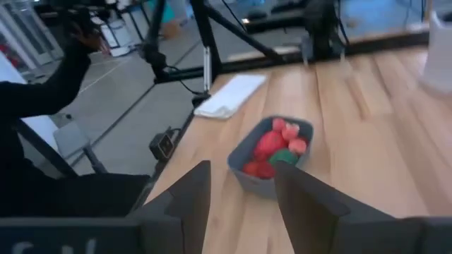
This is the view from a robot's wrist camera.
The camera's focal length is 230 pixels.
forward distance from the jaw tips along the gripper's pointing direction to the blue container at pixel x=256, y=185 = 22 centimetres.
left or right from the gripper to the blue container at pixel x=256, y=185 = Right.
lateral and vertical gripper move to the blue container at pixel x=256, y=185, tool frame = Right 4 centimetres, down 16 centimetres.
